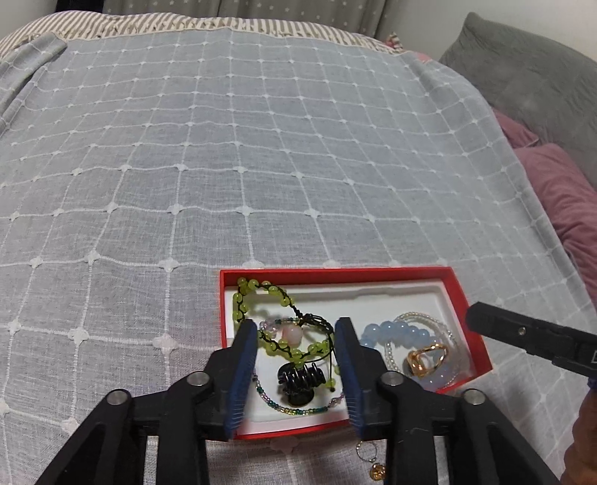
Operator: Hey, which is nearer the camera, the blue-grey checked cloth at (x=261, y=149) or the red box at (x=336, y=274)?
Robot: red box
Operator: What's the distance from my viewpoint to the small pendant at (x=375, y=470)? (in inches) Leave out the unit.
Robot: 5.5
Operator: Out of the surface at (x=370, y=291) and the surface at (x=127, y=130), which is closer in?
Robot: surface at (x=370, y=291)
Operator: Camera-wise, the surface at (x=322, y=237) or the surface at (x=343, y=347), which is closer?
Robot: surface at (x=343, y=347)
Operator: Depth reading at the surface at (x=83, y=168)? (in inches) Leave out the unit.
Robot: 10.2
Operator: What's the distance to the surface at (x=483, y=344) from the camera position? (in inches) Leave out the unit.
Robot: 6.3
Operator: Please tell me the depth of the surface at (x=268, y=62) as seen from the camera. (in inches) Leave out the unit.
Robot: 21.1
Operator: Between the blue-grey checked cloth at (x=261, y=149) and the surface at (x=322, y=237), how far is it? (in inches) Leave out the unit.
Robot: 6.8
